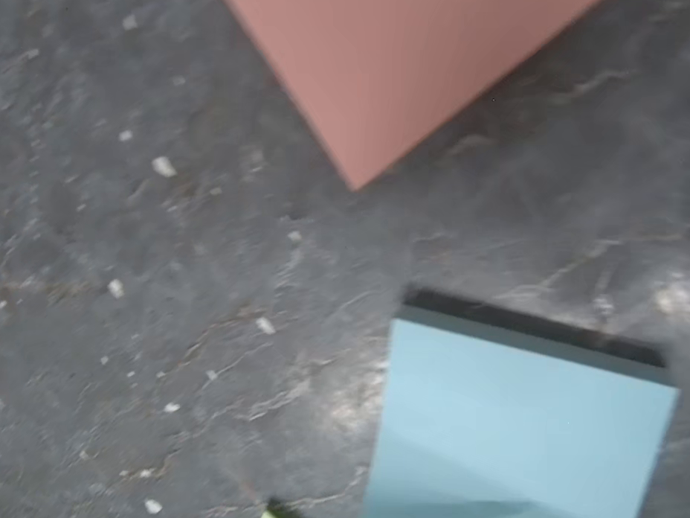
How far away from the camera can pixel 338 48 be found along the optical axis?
12.6 centimetres

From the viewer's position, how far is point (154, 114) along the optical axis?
16.4 cm

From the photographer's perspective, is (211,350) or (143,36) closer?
(143,36)

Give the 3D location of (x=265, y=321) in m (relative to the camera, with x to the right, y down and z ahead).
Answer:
(-0.026, 0.020, 0.174)

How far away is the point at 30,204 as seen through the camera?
19.5cm

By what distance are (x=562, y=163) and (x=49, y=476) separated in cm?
25.7

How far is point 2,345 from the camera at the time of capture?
22.7 cm

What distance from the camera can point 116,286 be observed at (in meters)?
0.193

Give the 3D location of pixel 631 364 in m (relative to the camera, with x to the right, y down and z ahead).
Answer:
(0.080, 0.028, 0.131)

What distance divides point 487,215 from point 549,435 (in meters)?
0.063

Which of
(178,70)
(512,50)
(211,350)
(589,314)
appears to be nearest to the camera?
(512,50)

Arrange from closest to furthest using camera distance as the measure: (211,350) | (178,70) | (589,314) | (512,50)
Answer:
1. (512,50)
2. (589,314)
3. (178,70)
4. (211,350)

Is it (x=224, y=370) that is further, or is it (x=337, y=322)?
(x=224, y=370)

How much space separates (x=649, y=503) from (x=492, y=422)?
57 millimetres

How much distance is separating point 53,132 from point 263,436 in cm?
12.1

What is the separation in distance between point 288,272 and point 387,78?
0.067 meters

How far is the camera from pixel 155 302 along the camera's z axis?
18.9 cm

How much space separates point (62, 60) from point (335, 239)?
10.0cm

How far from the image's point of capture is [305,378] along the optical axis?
0.175 m

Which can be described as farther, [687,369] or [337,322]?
[337,322]

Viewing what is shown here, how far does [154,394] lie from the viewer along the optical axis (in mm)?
204

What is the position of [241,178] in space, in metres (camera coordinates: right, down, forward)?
(-0.031, -0.023, 0.160)

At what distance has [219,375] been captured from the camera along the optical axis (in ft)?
0.620
